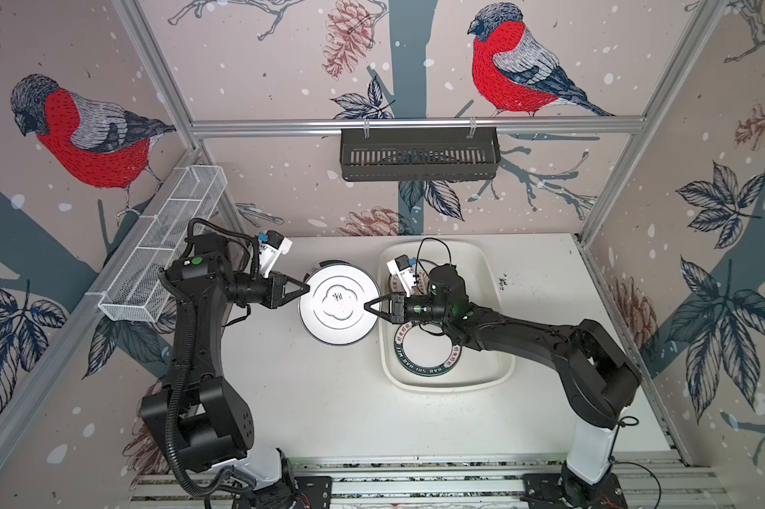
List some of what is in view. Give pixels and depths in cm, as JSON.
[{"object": "black hanging wire basket", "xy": [366, 156], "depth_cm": 95.5}, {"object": "horizontal aluminium frame bar", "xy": [201, 127], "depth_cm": 94.1}]
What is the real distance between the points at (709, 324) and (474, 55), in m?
0.792
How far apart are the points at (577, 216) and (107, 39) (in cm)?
132.9
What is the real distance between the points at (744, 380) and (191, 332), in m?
0.976
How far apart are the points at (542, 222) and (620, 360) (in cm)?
78.4
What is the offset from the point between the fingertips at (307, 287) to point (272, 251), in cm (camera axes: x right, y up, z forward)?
-5.3, 7.4, -6.8
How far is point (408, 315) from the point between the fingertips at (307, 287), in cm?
22.4
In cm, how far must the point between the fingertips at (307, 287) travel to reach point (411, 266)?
22.9
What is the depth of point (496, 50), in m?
0.841
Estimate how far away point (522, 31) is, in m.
0.813
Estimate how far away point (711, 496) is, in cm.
74.6
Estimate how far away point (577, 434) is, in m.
0.587
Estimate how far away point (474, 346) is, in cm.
67.9
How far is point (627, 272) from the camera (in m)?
1.065
